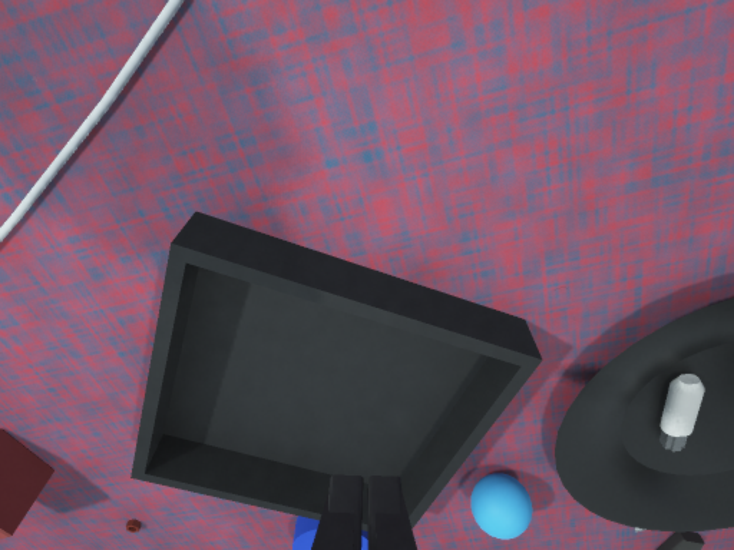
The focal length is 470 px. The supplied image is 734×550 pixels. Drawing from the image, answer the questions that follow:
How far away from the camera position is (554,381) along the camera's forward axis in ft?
0.927

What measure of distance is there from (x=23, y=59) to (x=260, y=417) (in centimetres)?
22.1

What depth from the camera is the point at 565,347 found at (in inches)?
10.56

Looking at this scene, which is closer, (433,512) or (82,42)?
(82,42)

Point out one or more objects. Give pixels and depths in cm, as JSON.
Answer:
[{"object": "nut", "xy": [134, 526], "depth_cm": 36.5}, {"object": "tray", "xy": [314, 374], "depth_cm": 27.9}, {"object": "plug", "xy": [681, 411], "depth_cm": 27.1}, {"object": "ball", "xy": [501, 506], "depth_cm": 29.9}, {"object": "plate", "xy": [628, 431], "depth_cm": 29.9}]

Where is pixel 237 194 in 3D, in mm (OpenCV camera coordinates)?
(-61, -38, 222)

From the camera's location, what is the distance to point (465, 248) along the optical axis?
235 mm

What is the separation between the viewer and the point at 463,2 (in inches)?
7.03

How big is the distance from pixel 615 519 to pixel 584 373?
5.10 inches

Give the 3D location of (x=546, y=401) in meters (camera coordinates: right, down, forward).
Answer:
(0.112, 0.079, 0.292)

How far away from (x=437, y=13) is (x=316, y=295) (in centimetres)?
12.5

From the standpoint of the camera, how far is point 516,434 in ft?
1.012

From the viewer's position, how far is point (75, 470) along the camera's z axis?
0.337 metres

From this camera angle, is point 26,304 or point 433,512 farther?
point 433,512

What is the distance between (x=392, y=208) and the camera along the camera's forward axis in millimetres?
224

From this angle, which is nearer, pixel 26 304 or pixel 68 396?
pixel 26 304

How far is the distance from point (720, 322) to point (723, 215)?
57 mm

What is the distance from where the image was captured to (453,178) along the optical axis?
21.6cm
